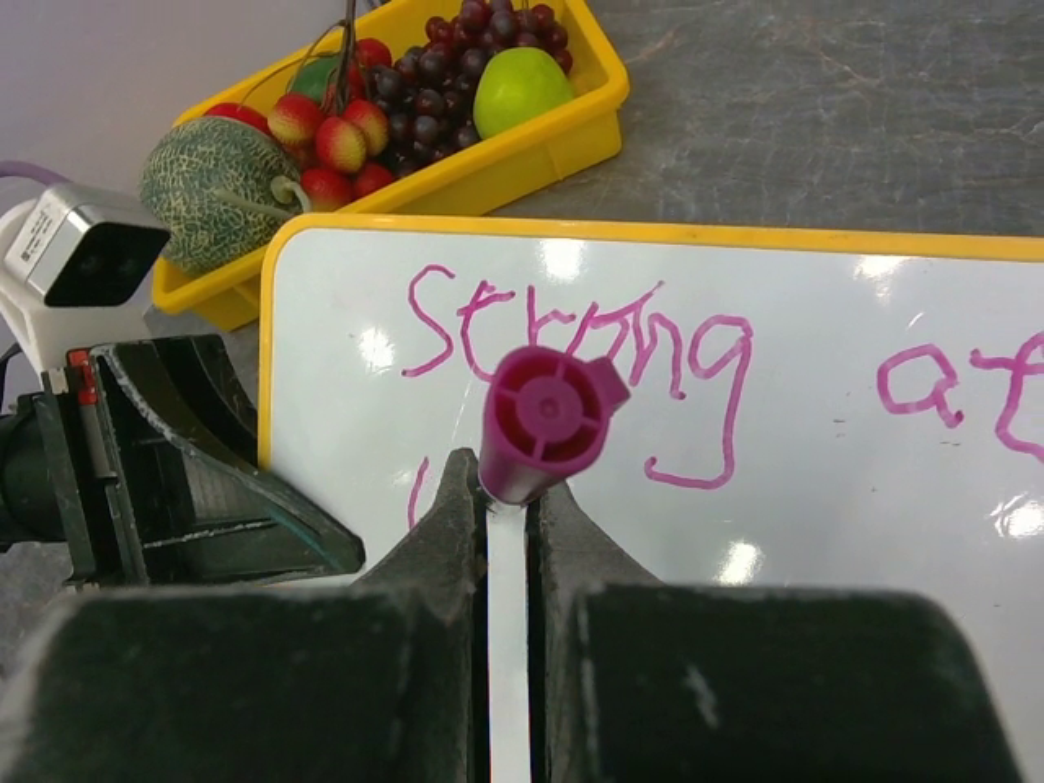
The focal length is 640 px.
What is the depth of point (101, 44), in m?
0.543
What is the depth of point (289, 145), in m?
0.467
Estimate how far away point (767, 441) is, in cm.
18.0
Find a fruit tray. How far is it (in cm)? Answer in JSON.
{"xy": [575, 137], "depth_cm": 43.1}
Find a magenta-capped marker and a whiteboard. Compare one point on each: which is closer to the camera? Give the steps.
Magenta-capped marker: at (552, 403), depth: about 7.0 cm
Whiteboard: at (832, 423), depth: about 17.3 cm
Depths: 7.0 < 17.3
Answer: magenta-capped marker
